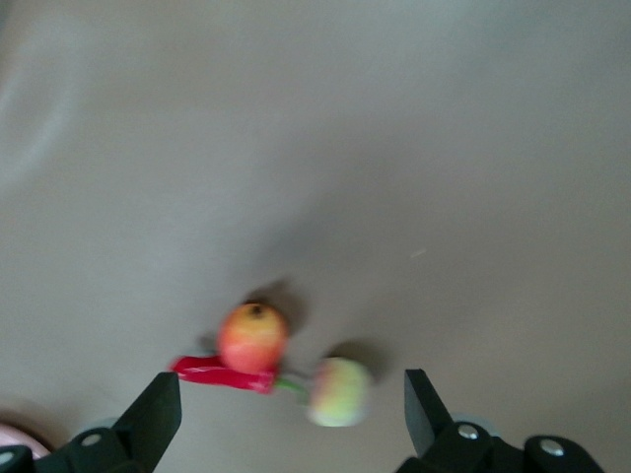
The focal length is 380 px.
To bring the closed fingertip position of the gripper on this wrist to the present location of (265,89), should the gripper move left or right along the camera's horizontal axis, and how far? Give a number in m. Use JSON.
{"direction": "left", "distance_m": 0.041}

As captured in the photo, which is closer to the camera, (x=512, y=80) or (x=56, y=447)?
(x=512, y=80)

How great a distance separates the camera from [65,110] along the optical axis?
0.413 m

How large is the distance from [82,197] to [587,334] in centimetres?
60.3

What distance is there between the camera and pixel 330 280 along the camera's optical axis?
1.465 ft

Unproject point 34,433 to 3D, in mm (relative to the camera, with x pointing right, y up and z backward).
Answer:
(-468, -322, -624)

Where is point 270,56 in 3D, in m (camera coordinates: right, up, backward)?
(-0.045, 0.173, -0.362)

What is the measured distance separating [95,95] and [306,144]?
0.232 meters

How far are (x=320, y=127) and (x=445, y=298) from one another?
0.234 metres

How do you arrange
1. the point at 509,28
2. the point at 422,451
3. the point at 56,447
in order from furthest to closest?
the point at 56,447 → the point at 509,28 → the point at 422,451

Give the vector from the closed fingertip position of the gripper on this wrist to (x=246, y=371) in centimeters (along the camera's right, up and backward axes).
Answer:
(-7.2, -9.5, -27.8)

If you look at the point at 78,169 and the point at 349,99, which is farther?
the point at 78,169

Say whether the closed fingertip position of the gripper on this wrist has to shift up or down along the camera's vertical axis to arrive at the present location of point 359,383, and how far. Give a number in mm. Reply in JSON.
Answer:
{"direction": "down", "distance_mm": 108}

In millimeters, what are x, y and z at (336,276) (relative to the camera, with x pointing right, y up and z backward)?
(22, -44, -444)

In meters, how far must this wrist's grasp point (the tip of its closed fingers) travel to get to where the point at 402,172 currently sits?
0.273

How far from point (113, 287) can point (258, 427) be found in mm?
285

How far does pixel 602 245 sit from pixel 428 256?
17.2 cm

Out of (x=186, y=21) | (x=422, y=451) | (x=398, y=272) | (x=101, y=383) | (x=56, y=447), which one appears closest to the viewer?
(x=422, y=451)

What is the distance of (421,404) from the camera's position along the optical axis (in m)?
0.122

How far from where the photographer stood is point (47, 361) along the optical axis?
560 mm

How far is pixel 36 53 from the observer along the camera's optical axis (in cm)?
38.4

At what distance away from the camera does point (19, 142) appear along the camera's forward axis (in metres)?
0.426

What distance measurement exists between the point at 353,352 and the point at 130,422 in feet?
1.278

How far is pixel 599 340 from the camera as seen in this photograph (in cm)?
42.3

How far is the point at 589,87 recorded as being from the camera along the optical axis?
0.332 metres

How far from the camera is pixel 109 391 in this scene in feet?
1.868

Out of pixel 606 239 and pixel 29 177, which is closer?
pixel 606 239
